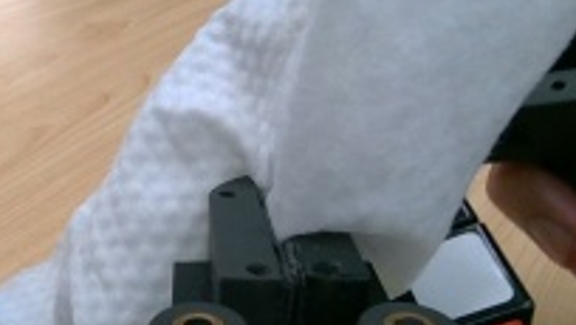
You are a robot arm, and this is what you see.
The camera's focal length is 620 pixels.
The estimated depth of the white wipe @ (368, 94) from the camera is 3.8 in.
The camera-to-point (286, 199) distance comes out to 4.0 in.
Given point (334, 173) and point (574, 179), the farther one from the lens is point (574, 179).
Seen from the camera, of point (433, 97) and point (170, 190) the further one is point (170, 190).
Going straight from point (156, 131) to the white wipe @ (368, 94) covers 2.1 in.
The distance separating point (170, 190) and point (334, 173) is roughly 1.6 in.
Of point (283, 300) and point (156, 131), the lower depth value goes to point (283, 300).
